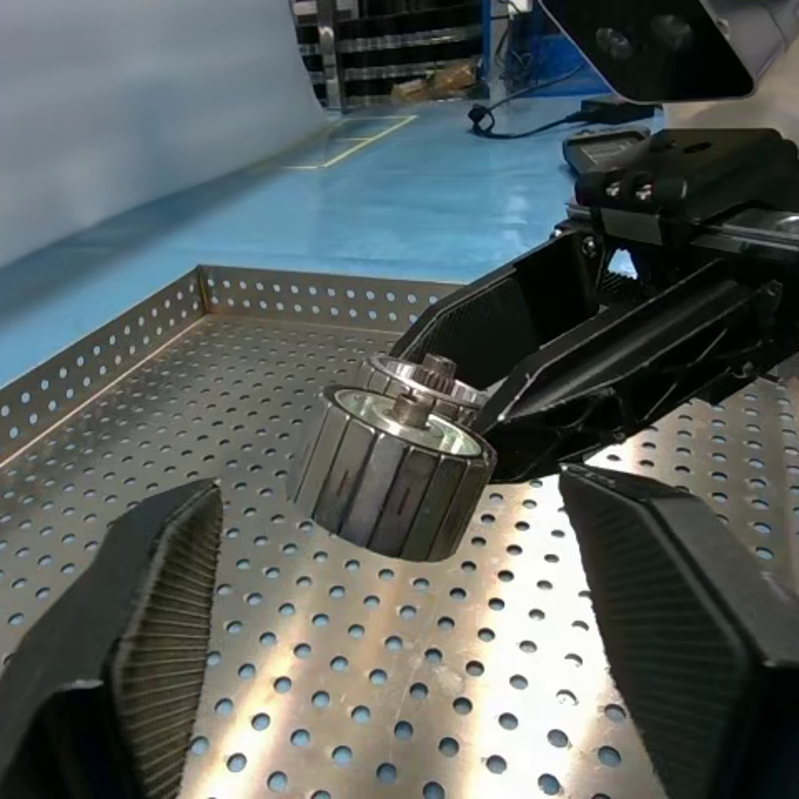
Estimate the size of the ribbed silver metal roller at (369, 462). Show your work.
Physical span ~ 3.0 cm
Opposite edges: (309, 439), (475, 504)
Span in the image = sqrt((475 - 309)**2 + (504 - 439)**2) = 178 px
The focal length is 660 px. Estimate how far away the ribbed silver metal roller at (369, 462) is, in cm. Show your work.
Distance = focal length * physical span / span in the image = 660 * 3.0 / 178 = 11.1 cm
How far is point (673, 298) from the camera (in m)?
0.13
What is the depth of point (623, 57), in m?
0.14
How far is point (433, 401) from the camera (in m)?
0.12
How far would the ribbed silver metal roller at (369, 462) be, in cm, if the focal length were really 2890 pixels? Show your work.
Distance = focal length * physical span / span in the image = 2890 * 3.0 / 178 = 48.7 cm
